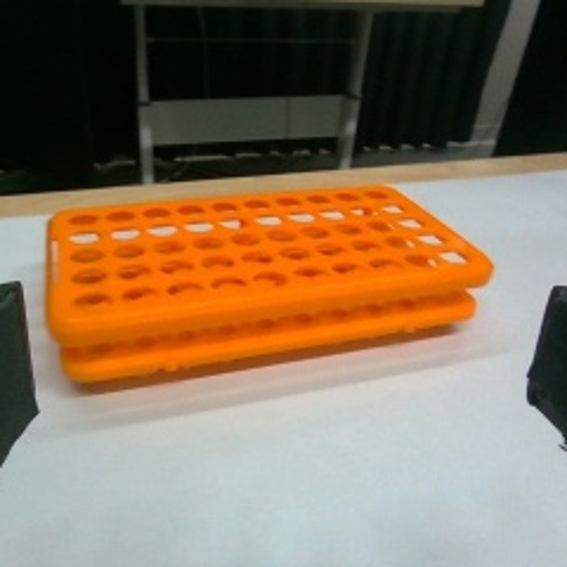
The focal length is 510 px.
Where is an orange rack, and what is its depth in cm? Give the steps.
Pixel: (249, 272)
Endpoints: (47, 299), (485, 256)
Size in pixels = √((485 − 47)² + (299 − 256)²) = 440 px
Real size ≈ 24.1 cm
Depth = focal length × real size / size in pixels = 510 × 24.1 / 440 = 27.9 cm
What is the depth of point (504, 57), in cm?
245.3
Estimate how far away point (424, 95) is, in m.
2.400
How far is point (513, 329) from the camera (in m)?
0.319
